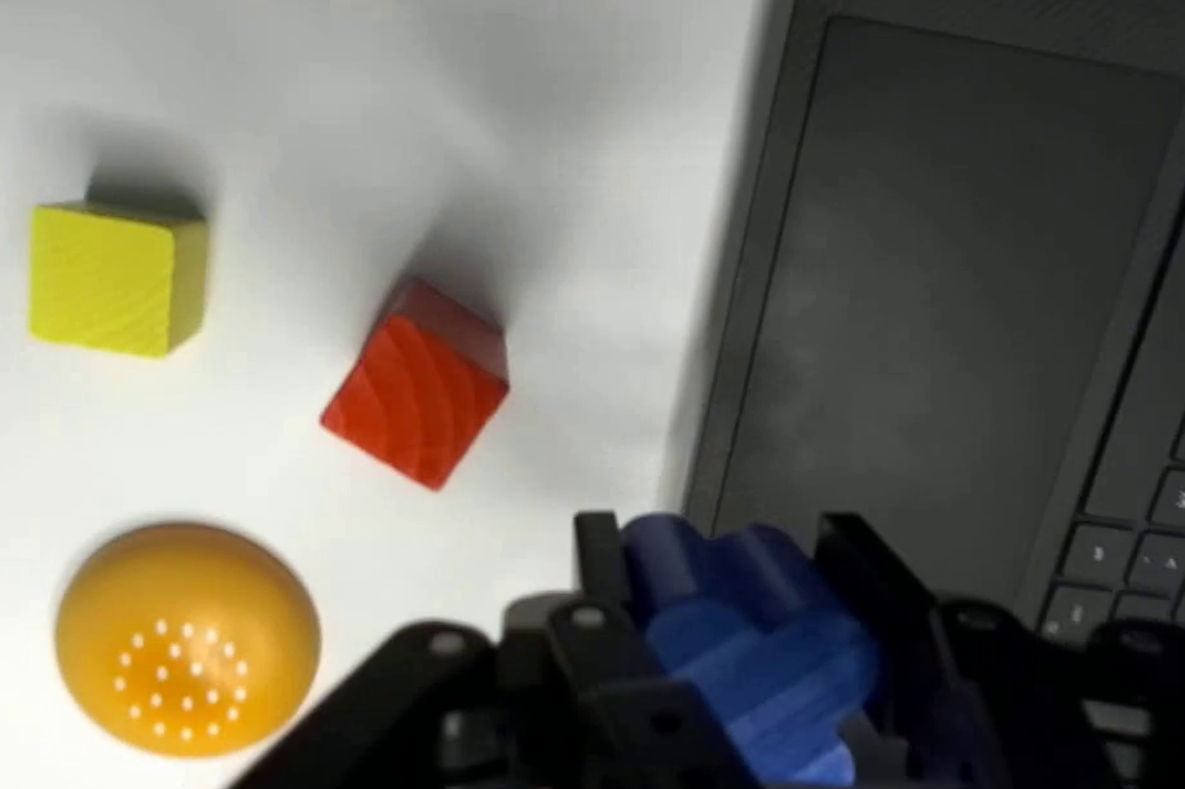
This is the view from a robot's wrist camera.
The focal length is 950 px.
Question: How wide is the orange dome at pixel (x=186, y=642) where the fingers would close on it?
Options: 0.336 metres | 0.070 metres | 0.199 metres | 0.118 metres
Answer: 0.070 metres

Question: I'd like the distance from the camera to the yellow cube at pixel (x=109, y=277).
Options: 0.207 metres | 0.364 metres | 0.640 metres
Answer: 0.207 metres

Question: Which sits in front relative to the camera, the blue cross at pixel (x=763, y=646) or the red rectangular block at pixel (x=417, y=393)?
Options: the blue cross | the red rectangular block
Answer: the blue cross

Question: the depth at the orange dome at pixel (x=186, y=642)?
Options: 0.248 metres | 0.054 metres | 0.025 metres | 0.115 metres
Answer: 0.248 metres

